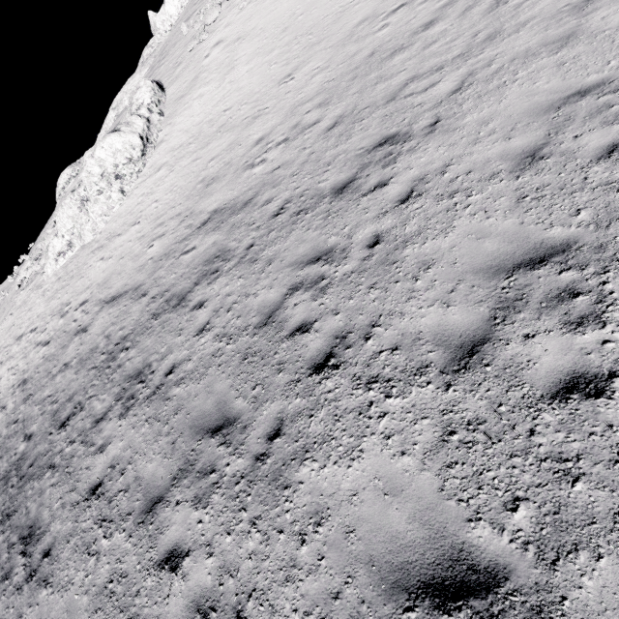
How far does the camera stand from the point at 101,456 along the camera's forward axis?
7.28 meters

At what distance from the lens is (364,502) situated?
3.69 metres

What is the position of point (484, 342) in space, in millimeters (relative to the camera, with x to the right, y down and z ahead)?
(2311, 442, 4098)

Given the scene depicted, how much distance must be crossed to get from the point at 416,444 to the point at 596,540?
5.39 feet

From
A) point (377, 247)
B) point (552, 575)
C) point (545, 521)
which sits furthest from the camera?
point (377, 247)

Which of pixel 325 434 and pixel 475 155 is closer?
pixel 325 434

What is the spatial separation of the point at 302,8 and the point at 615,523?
24094mm

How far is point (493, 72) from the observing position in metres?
7.77

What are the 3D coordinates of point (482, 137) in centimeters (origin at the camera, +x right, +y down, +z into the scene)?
(369, -367, 661)

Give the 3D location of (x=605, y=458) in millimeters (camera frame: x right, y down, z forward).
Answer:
(2769, 1396, 2891)

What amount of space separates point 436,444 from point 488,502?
28.2 inches

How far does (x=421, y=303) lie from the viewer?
4953 millimetres

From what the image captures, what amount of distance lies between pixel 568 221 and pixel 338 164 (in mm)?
6293

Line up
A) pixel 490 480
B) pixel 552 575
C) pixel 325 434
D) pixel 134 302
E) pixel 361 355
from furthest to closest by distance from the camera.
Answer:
pixel 134 302, pixel 361 355, pixel 325 434, pixel 490 480, pixel 552 575

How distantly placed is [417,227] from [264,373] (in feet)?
13.4

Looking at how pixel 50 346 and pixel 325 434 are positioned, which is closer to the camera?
pixel 325 434

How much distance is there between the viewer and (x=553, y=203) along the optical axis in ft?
15.8

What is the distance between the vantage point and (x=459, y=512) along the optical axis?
10.5ft

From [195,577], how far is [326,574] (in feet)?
6.68

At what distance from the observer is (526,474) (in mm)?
3107

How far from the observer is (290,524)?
396cm

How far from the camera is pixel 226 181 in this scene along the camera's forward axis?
13.2 metres

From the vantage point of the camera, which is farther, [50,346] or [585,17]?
[50,346]
